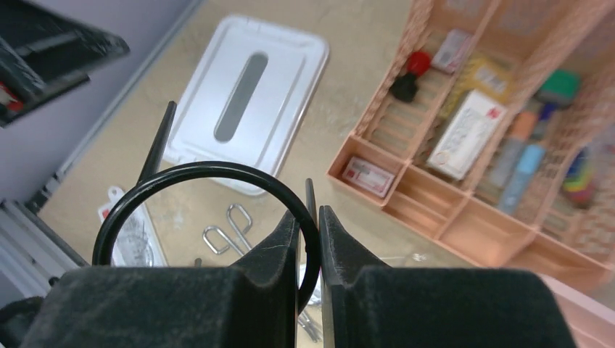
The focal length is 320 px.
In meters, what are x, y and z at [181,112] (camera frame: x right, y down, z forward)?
(-0.226, -0.116, 0.539)

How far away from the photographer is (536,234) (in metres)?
0.355

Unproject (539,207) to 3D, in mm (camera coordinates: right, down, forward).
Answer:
(267, 34, 369)

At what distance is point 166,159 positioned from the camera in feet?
1.727

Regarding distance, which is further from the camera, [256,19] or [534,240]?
[256,19]

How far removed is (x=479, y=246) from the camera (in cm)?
41.2

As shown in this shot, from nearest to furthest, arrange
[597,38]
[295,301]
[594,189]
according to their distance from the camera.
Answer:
[295,301] < [597,38] < [594,189]

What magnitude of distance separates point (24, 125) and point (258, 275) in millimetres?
654

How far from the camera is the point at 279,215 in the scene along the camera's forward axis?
0.489 metres

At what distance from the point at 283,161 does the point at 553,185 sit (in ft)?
1.168

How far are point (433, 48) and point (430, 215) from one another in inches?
10.56

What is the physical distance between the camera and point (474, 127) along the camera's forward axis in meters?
0.417

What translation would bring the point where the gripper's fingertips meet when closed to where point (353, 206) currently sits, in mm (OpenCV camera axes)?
(62, 26, 324)

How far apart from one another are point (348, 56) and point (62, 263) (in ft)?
1.937

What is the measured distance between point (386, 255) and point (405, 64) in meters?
0.293

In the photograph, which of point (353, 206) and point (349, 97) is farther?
point (349, 97)

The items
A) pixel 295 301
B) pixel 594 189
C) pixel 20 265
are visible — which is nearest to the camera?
pixel 295 301

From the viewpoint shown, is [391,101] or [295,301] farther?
[391,101]

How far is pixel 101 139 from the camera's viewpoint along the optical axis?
56.6 cm

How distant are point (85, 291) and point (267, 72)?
534mm

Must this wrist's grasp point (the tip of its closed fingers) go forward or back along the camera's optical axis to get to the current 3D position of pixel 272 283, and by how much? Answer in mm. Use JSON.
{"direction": "back", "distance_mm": 92}

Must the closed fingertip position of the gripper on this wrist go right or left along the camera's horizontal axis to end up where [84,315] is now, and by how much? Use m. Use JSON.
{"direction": "left", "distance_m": 0.022}

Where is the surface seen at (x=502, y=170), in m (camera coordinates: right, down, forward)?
(0.265, -0.012, 0.439)

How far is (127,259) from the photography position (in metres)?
0.507

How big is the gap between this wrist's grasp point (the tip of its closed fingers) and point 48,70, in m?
0.193

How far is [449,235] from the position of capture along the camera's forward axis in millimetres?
418

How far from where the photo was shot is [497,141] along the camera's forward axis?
386 millimetres
